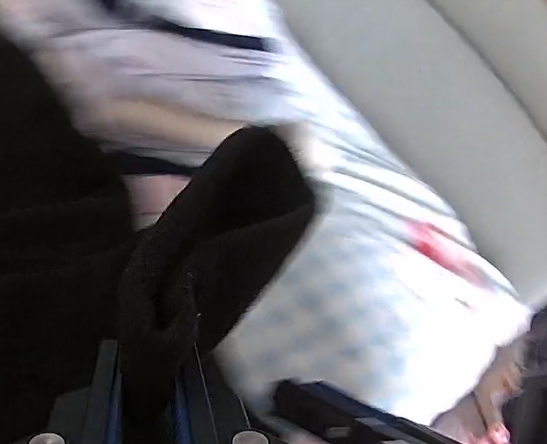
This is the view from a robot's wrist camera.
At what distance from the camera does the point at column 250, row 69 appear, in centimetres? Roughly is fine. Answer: 41 cm.
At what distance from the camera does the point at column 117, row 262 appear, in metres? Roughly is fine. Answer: Maybe 0.23 m.
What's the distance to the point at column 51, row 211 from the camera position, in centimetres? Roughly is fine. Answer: I'd estimate 23 cm.
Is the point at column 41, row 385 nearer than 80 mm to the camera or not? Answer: No
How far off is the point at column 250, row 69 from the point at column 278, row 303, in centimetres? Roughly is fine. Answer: approx 21 cm
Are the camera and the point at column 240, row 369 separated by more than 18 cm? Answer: Yes
